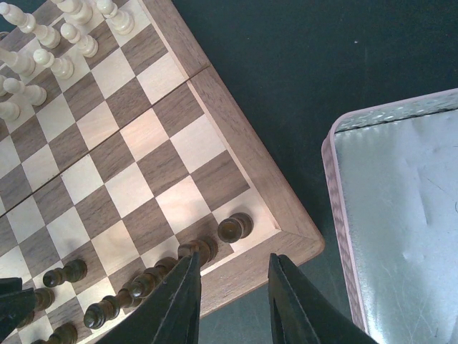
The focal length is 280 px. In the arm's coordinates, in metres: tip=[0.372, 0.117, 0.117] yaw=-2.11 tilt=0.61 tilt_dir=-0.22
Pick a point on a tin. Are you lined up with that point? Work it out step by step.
Tin: pixel (401, 215)
Spot straight below the gripper: (262, 241)
Gap right in the image ≈ 0.087 m
Gap up in the image ≈ 0.015 m
Image right, in the arm's axes = (cos(yaw), sin(yaw)) = (cos(-2.11), sin(-2.11)) = (-0.513, -0.858)
Image up, in the arm's axes = (-sin(yaw), cos(yaw)) = (0.858, -0.513)
Move = gap right × image right + gap up × image up = 0.087 × (-0.513, -0.858) + 0.015 × (0.858, -0.513) = (-0.032, -0.082) m
Goal = tip + move = (0.372, 0.117) + (-0.032, -0.082) = (0.340, 0.035) m
Length of the move = √((-0.032)² + (-0.082)²) = 0.088 m
Lined up (within 0.02 m)? 0.088 ≥ 0.02, so no
